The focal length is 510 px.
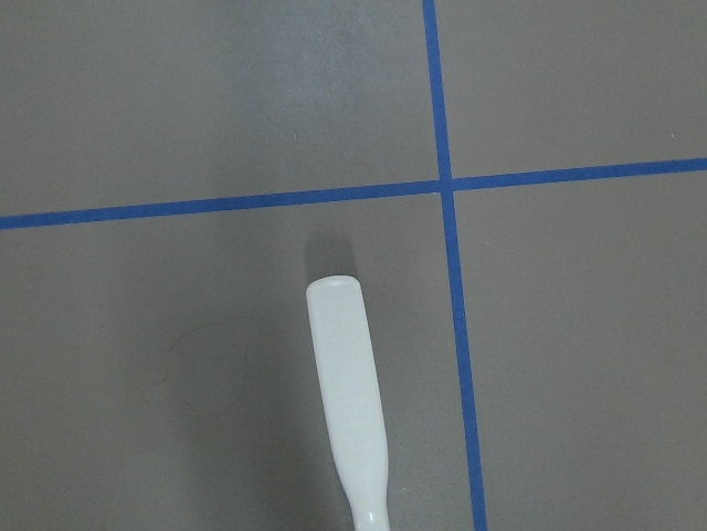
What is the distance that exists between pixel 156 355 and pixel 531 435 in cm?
29.6

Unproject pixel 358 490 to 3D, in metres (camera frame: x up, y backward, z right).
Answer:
(-0.149, -0.335, 0.002)

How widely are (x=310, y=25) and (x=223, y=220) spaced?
17.2 cm

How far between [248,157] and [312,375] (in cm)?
17.8

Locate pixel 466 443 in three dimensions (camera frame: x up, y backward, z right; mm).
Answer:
(-138, -393, 86)

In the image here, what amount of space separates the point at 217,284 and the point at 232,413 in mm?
99

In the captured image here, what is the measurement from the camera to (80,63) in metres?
0.407

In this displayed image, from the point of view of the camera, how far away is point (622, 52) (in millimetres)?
415

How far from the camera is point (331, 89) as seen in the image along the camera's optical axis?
0.409 m

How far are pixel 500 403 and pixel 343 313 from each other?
0.495ft

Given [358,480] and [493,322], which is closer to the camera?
[358,480]

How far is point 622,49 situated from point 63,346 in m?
0.503

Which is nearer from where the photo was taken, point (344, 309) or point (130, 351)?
point (344, 309)

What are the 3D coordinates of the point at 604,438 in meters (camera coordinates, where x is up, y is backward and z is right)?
(-0.135, -0.395, 0.194)

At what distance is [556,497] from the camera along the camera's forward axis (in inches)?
15.43

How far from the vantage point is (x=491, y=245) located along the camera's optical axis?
0.403 metres

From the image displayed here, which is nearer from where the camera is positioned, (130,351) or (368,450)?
(368,450)

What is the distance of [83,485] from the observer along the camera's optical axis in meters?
0.387

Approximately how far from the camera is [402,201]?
0.404 m

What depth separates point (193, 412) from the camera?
1.285 ft

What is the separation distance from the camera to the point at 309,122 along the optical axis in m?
0.407
